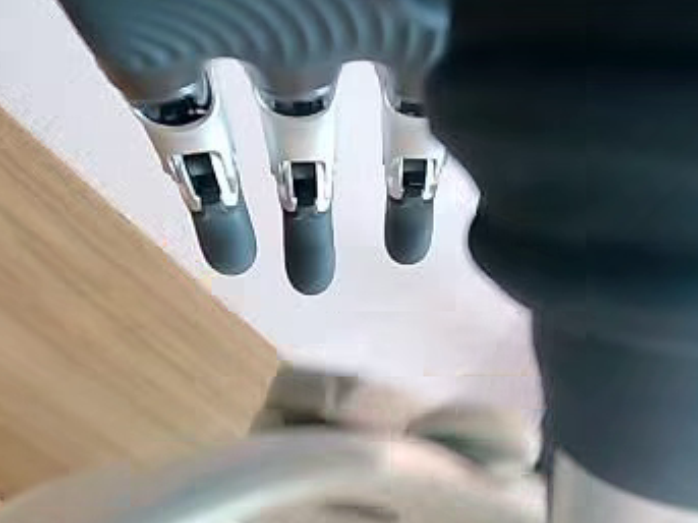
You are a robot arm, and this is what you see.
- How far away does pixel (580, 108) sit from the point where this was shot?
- Depth: 5.1cm.
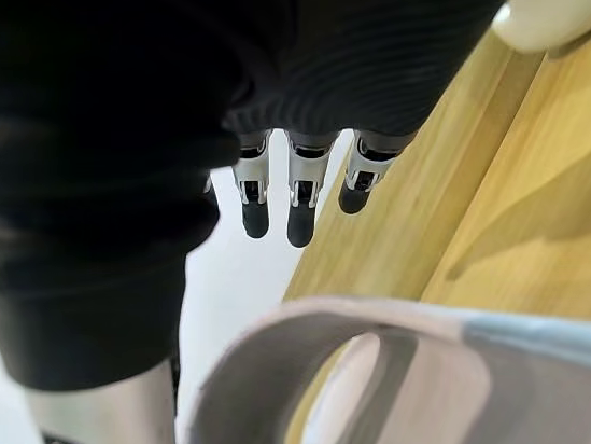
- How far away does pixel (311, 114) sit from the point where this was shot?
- Depth: 7.0cm.
